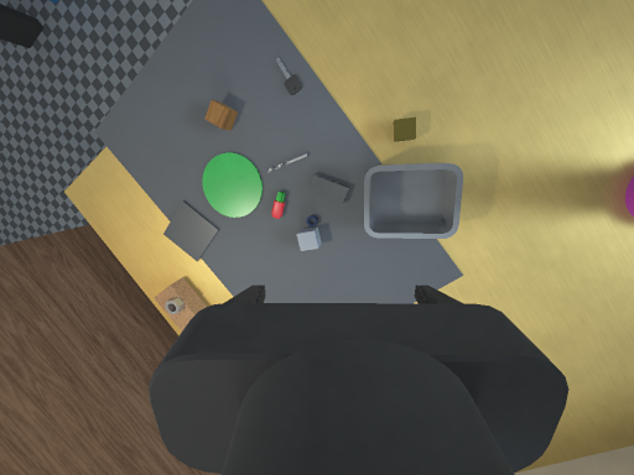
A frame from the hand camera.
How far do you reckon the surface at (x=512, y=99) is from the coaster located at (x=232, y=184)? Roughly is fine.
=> 16 in
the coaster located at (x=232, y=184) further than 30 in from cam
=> No
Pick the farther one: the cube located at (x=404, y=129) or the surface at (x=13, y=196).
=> The surface at (x=13, y=196)
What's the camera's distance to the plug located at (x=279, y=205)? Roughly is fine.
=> 17 in
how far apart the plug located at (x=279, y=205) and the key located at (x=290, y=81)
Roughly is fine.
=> 7 in
